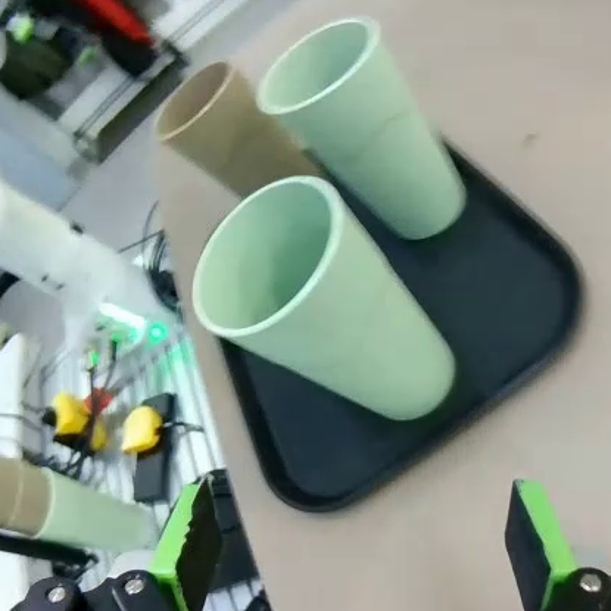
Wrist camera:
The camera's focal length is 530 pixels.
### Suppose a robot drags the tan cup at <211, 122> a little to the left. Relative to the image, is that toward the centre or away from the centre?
away from the centre

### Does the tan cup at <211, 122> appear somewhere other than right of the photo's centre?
yes

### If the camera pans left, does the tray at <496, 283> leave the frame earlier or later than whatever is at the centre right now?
earlier

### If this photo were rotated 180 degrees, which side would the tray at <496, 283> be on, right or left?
left

